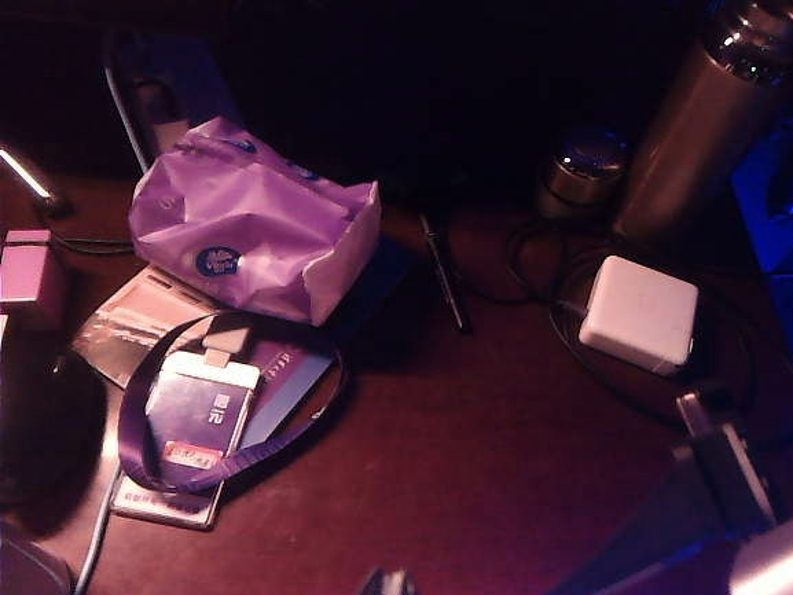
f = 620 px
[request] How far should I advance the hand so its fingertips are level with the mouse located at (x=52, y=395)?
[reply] 23.5 centimeters.
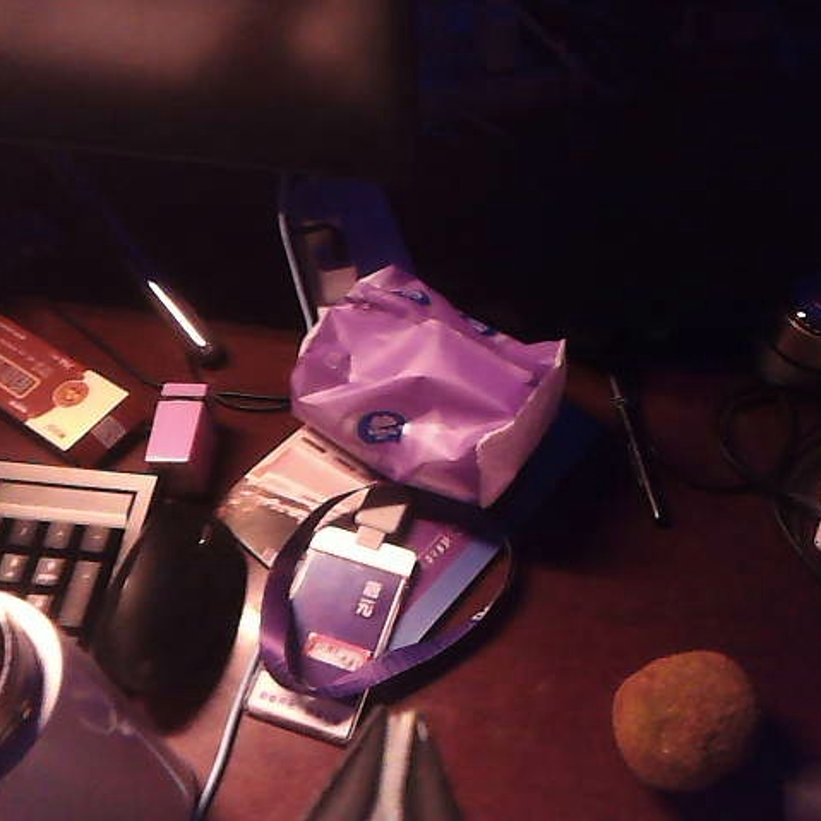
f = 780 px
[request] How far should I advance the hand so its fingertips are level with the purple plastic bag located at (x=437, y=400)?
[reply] 30.6 centimeters.
